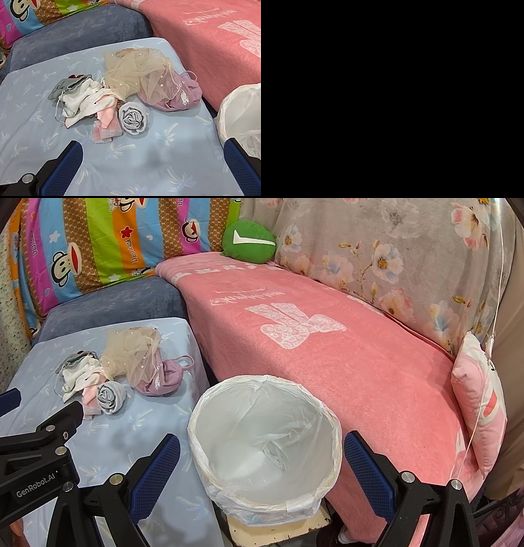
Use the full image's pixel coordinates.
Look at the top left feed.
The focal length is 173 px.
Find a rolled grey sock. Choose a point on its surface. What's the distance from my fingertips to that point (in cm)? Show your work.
Where the fingertips would meet: pixel (153, 135), depth ≈ 13.1 cm
Rolled grey sock: pixel (133, 120), depth ≈ 29.2 cm
Ahead = object depth - fingertip depth = 29.2 - 13.1 = 16.1 cm
Right of the fingertips ≈ -3.5 cm
Down from the fingertips ≈ 1.6 cm
Straight-line distance = √(ahead² + right² + down²) = √(16.1² + (-3.5)² + 1.6²) = 16.6 cm
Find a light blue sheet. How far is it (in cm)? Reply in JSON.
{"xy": [138, 188], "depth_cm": 24.5}
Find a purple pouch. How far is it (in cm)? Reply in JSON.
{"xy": [174, 92], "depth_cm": 33.3}
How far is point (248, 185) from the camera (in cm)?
7.4
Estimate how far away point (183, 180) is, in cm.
25.0
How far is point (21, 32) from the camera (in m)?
0.75
